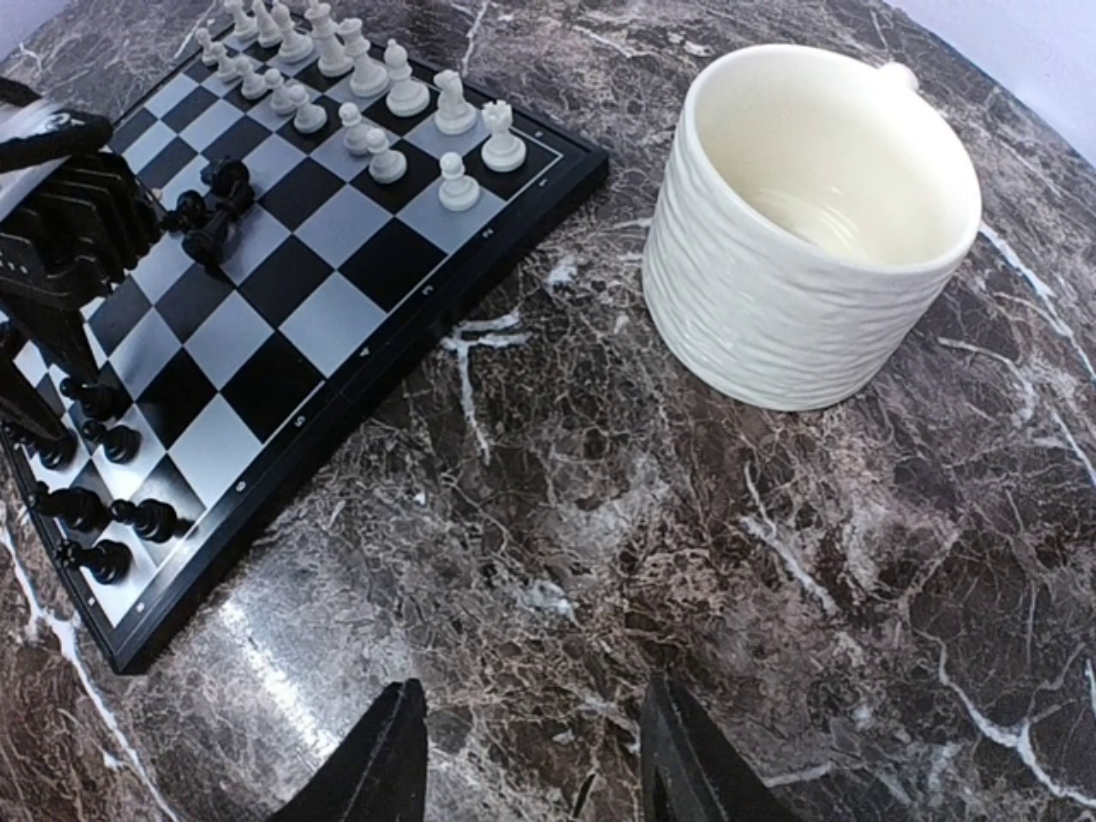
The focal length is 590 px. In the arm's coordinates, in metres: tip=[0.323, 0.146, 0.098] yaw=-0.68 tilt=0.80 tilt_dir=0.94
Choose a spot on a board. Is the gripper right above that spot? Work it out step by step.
Board: pixel (249, 363)
Where the gripper would land: (550, 668)
Gap right in the image ≈ -0.111 m
Gap up in the image ≈ 0.103 m
Image right, in the arm's axes = (cos(yaw), sin(yaw)) = (cos(-0.68), sin(-0.68)) = (0.778, -0.629)
Image up, in the arm's axes = (-sin(yaw), cos(yaw)) = (0.629, 0.778)
Move = gap right × image right + gap up × image up = -0.111 × (0.778, -0.629) + 0.103 × (0.629, 0.778) = (-0.022, 0.150) m
Target = tip + move = (0.323, 0.146) + (-0.022, 0.150) = (0.301, 0.296) m
Distance to move = √((-0.022)² + 0.150²) = 0.152 m
Lined up (within 0.02 m)? 0.152 ≥ 0.02, so no
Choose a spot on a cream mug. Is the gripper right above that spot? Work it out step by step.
Cream mug: pixel (816, 221)
Where the gripper would land: (550, 668)
Gap right in the image ≈ 0.105 m
Gap up in the image ≈ 0.152 m
Image right, in the arm's axes = (cos(yaw), sin(yaw)) = (cos(-0.68), sin(-0.68)) = (0.778, -0.629)
Image up, in the arm's axes = (-sin(yaw), cos(yaw)) = (0.629, 0.778)
Move = gap right × image right + gap up × image up = 0.105 × (0.778, -0.629) + 0.152 × (0.629, 0.778) = (0.177, 0.052) m
Target = tip + move = (0.323, 0.146) + (0.177, 0.052) = (0.500, 0.198) m
Distance to move = √(0.177² + 0.052²) = 0.184 m
Lined up (within 0.02 m)? 0.184 ≥ 0.02, so no
